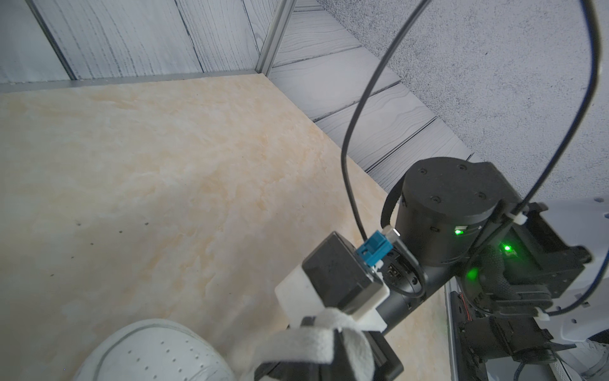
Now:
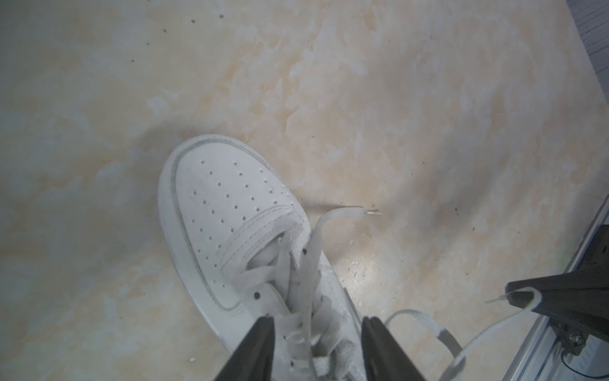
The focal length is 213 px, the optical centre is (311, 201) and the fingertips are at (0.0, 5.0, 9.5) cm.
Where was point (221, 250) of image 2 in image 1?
out of view
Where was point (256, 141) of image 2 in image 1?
[178, 312]
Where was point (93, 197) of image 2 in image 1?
out of view
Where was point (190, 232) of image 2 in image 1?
out of view
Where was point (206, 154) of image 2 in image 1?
[134, 343]
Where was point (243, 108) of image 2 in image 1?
[164, 287]
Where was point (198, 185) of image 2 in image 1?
[124, 375]
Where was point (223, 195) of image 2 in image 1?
[150, 376]
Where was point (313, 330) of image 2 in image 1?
out of view
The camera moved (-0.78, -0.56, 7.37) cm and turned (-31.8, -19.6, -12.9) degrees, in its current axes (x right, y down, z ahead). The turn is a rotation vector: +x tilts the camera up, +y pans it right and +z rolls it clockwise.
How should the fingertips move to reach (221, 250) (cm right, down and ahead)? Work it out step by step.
Match in image 1: out of view, so can't triangulate
Estimated depth ≈ 12.4 cm
Right of the camera ≈ -5.2 cm
Down from the camera ≈ 2.7 cm
From the fingertips = (right, down, depth) - fingertips = (-5.2, 2.7, 12.4) - (0.0, 5.0, 9.5) = (-5.2, -2.3, 2.9) cm
Would the fingertips close on that exact spot? no
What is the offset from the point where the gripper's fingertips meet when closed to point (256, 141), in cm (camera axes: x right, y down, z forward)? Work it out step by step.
Match in image 1: (178, 312)
Lens distortion: small, but non-square pixels can throw off triangulation
Estimated depth ≈ 18.3 cm
Right of the camera ≈ -4.8 cm
Down from the camera ≈ -4.8 cm
From the fingertips = (right, down, depth) - fingertips = (-4.8, -4.8, 18.3) - (0.0, 5.0, 9.5) = (-4.8, -9.8, 8.8) cm
Would the fingertips close on that exact spot? no
